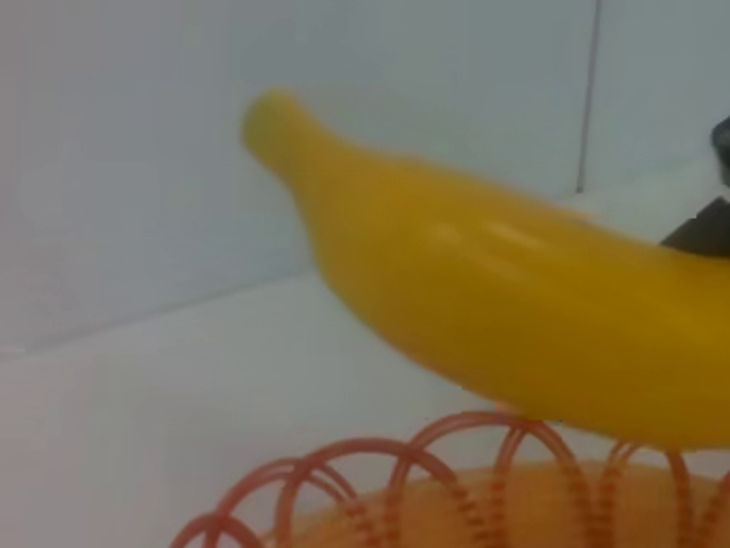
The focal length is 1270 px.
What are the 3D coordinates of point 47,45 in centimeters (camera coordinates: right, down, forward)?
(-10.9, -7.9, 44.0)

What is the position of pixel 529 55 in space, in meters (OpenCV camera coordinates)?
(0.081, -0.107, 0.620)

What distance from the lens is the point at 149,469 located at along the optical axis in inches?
15.92

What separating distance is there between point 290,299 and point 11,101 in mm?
149

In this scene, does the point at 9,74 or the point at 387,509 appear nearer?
the point at 387,509

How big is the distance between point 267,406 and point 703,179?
0.372 m

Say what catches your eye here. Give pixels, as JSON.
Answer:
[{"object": "banana", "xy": [554, 322]}]

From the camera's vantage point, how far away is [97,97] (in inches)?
18.10

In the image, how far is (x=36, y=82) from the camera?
44.1cm

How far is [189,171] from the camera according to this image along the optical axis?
1.638 feet

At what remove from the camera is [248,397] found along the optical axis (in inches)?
17.76

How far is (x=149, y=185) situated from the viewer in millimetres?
488

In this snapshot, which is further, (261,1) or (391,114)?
(391,114)

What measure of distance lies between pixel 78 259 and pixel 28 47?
8.3 cm

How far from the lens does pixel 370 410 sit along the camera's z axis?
44.6cm

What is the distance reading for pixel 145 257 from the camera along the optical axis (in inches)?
19.63

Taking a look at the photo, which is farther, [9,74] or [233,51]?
[233,51]

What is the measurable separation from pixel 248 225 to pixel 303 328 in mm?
53
